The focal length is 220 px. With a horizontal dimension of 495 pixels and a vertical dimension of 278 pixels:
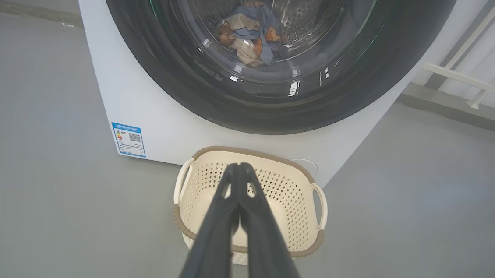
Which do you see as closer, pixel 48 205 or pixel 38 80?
pixel 48 205

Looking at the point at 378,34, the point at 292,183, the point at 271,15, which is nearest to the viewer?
the point at 378,34

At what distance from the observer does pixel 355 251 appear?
0.504m

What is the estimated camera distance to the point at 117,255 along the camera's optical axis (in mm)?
397

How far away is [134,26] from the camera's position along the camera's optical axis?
29.5 centimetres

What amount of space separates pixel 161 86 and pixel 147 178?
27.2cm

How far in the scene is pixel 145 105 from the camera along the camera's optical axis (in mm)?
421

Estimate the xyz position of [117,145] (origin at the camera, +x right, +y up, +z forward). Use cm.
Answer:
(-31.3, -1.7, 50.7)

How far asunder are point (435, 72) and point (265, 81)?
1.418 meters

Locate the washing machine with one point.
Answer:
(141,108)

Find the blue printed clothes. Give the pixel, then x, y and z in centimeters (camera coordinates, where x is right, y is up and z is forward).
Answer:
[249, 36], at (0.6, 19.3, 39.2)

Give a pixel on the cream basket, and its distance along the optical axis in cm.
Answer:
[307,222], 44.4 cm

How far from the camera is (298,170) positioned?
0.488m

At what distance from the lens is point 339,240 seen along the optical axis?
0.516m

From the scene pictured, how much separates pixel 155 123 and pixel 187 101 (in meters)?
0.126

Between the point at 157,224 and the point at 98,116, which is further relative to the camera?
the point at 98,116

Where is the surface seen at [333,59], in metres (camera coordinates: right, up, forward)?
(0.144, 0.134, 0.349)

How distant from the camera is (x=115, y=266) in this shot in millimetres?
384

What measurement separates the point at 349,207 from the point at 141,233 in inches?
20.64

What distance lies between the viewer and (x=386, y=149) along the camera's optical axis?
0.839 meters
